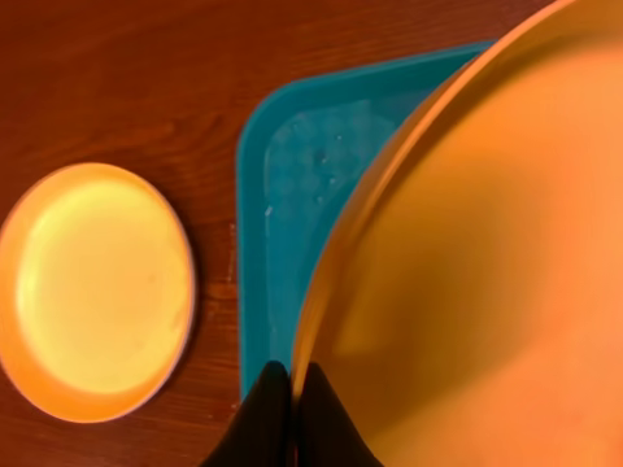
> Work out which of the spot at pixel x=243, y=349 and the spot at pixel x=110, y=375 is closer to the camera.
spot at pixel x=243, y=349
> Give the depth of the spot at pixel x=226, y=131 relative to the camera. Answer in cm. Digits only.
30.2
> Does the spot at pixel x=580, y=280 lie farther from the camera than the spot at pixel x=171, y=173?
No
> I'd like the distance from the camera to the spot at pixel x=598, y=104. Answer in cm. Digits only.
11.4
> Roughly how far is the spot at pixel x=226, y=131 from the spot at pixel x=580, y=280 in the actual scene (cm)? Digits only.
24.1
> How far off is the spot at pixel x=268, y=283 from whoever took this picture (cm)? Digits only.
27.7
